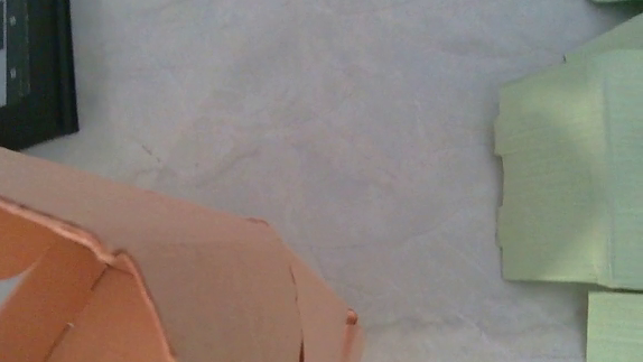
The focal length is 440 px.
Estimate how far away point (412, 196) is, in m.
0.22
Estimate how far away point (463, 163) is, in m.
0.22
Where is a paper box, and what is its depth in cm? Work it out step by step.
Pixel: (62, 353)
Edges: (0, 310), (348, 310)
Apparent span = 348 - 0 = 348 px
Physical span ≈ 15.0 cm
Depth = focal length × physical span / apparent span = 440 × 15.0 / 348 = 19.0 cm
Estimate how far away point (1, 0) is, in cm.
27.0
